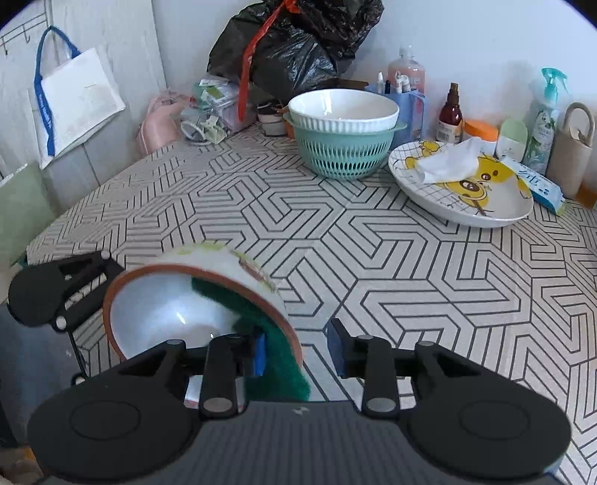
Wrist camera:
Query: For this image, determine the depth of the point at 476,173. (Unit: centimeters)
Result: 33.9 cm.
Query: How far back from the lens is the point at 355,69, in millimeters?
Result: 458 mm.
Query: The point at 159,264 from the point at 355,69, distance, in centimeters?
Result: 54.4 cm.
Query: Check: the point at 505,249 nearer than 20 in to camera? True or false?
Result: True.
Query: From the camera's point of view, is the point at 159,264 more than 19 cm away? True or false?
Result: False.
